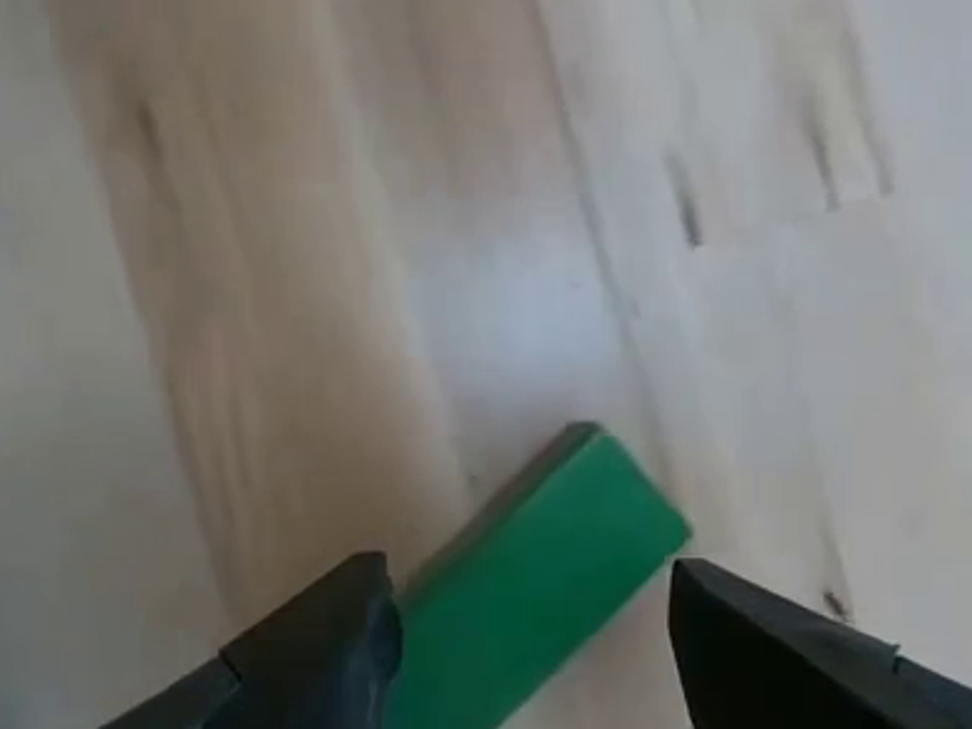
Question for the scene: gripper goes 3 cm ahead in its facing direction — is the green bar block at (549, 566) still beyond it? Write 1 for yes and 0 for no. 0
